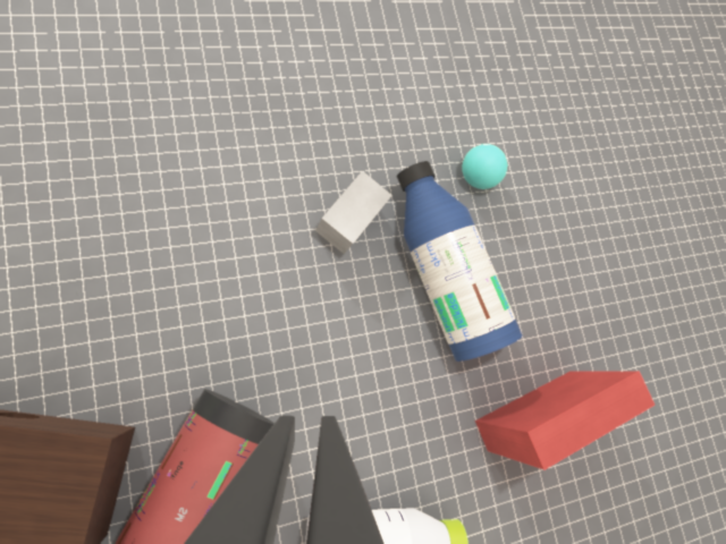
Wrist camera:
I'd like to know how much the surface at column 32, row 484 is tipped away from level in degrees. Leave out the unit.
0
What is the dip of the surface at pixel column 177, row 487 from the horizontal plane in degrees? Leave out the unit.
22
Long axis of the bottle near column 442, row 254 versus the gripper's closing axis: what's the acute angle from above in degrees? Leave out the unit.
67
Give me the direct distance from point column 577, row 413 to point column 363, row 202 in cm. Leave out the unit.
22.2
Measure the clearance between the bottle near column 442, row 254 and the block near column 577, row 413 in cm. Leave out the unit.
5.4
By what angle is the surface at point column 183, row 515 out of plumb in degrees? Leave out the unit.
89
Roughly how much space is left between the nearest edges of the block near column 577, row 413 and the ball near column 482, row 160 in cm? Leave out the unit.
18.1
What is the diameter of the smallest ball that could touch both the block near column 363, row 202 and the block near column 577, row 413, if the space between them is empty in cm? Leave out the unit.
17.9
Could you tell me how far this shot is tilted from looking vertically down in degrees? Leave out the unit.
18
